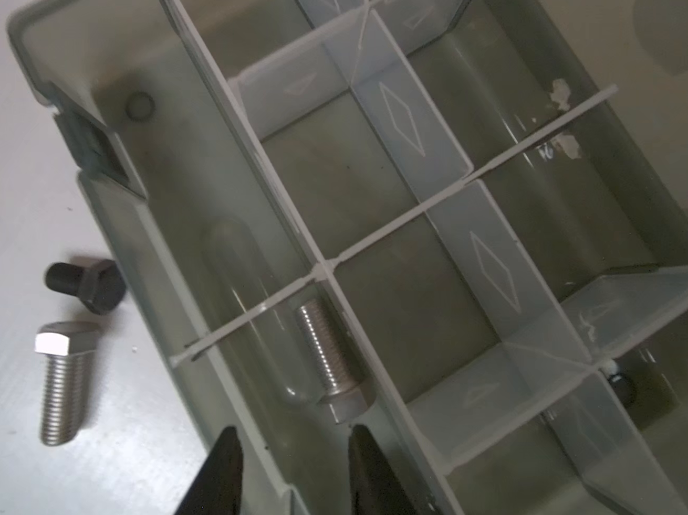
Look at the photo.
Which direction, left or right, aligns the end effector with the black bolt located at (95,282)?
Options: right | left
left
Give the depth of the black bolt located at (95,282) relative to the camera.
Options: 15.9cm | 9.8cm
15.9cm
